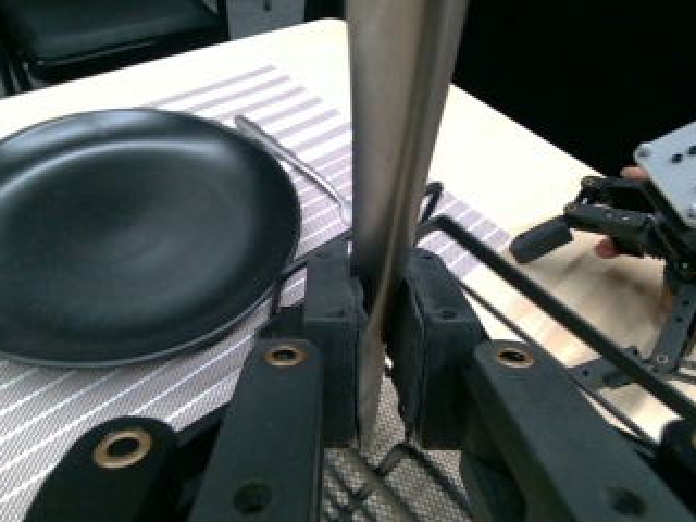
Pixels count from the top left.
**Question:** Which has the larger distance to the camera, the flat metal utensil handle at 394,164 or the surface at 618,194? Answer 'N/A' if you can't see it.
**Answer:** surface at 618,194

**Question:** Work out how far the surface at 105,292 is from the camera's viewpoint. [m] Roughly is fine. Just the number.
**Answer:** 0.26

